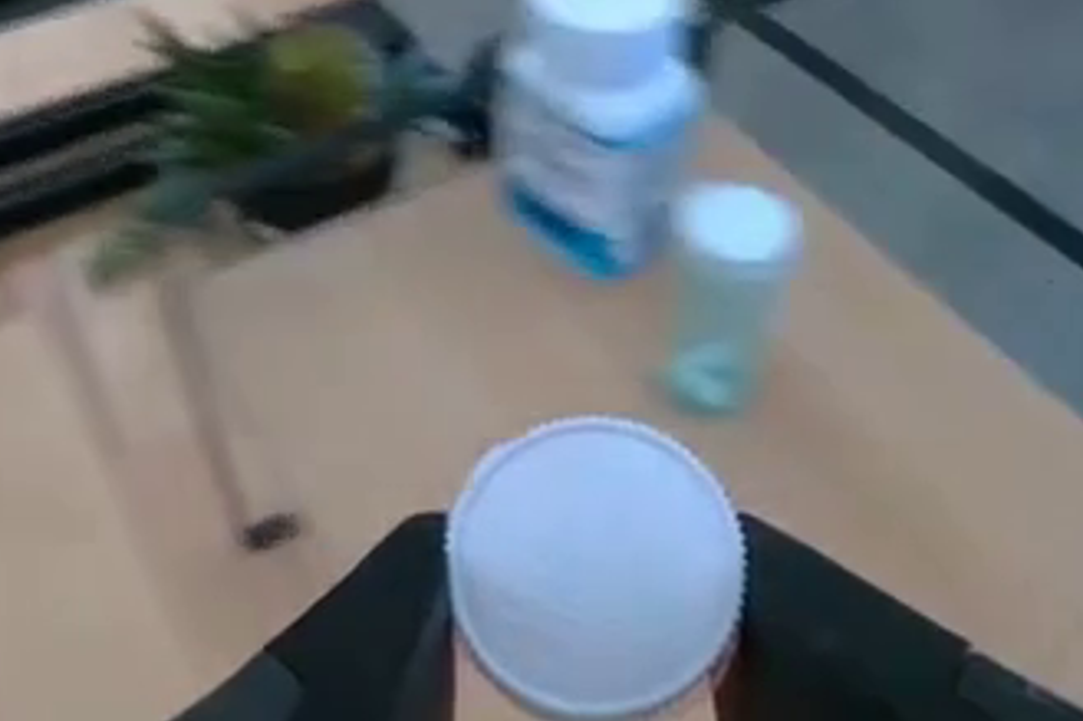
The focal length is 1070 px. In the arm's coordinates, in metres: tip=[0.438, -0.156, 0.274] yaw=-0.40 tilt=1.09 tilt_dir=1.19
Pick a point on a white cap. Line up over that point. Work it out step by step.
White cap: pixel (594, 541)
Where the gripper would land: (573, 569)
Offset right in the picture ≈ 0.001 m
Offset up in the picture ≈ -0.007 m (as if seen from straight overhead; perspective puts the point's pixel above the landing spot)
Picture right, in the arm's axes = (cos(yaw), sin(yaw)) = (cos(-0.40), sin(-0.40)) = (0.921, -0.389)
Picture up, in the arm's axes = (-sin(yaw), cos(yaw)) = (0.389, 0.921)
Move = offset right * picture right + offset up * picture up = 0.001 * (0.921, -0.389) + (-0.007) * (0.389, 0.921) = (-0.002, -0.007) m
New position = tip + move = (0.438, -0.156) + (-0.002, -0.007) = (0.436, -0.163) m
Length of the move = sqrt((-0.002)^2 + (-0.007)^2) = 0.007 m
Lined up already (within 0.02 m)? 0.007 < 0.02, so yes
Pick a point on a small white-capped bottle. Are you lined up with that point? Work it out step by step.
Small white-capped bottle: pixel (600, 83)
Where the gripper would land: (573, 569)
Offset right in the picture ≈ 0.021 m
Offset up in the picture ≈ 0.187 m
Picture right, in the arm's axes = (cos(yaw), sin(yaw)) = (cos(-0.40), sin(-0.40)) = (0.921, -0.389)
Picture up, in the arm's axes = (-sin(yaw), cos(yaw)) = (0.389, 0.921)
Move = offset right * picture right + offset up * picture up = 0.021 * (0.921, -0.389) + 0.187 * (0.389, 0.921) = (0.092, 0.164) m
New position = tip + move = (0.438, -0.156) + (0.092, 0.164) = (0.530, 0.008) m
Length of the move = sqrt(0.092^2 + 0.164^2) = 0.188 m
Lined up (within 0.02 m)? 0.188 >= 0.02, so no
